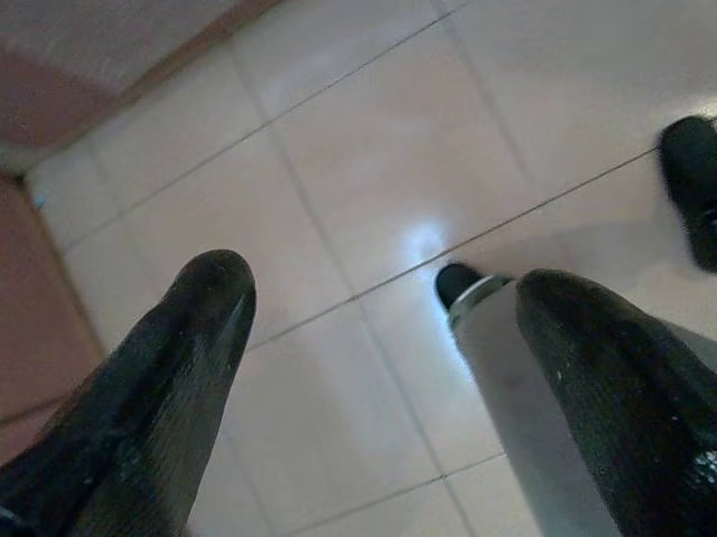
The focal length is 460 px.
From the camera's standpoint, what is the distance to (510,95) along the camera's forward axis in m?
0.60

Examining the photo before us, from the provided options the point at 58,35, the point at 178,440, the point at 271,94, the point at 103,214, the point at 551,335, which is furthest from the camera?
the point at 103,214

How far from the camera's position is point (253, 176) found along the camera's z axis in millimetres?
701

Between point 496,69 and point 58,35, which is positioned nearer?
point 58,35

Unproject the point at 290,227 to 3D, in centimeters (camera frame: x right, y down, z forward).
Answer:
(-11.0, -6.2, 69.5)

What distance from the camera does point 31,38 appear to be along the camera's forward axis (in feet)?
1.58

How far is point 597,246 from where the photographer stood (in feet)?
1.93

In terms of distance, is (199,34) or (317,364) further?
(317,364)

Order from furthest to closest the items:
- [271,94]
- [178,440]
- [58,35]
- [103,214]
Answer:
[103,214] > [271,94] > [58,35] > [178,440]

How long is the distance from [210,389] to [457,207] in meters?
0.58

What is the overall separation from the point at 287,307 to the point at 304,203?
6.51 inches

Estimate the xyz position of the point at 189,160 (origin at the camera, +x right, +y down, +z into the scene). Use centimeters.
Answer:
(-28.0, -17.5, 72.9)

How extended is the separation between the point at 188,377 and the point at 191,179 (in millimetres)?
729

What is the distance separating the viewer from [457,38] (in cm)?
60.4

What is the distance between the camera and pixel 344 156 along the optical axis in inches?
26.03

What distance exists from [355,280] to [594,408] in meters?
0.60

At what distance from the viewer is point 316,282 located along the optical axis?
2.274 feet

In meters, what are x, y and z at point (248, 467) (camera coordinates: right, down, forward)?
(-0.193, 0.338, 0.758)

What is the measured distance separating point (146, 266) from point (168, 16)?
1.342 ft

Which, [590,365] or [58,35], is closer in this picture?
[590,365]

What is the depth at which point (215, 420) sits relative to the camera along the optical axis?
3.32 inches

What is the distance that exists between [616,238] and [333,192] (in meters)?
0.39

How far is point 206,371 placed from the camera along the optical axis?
0.07m
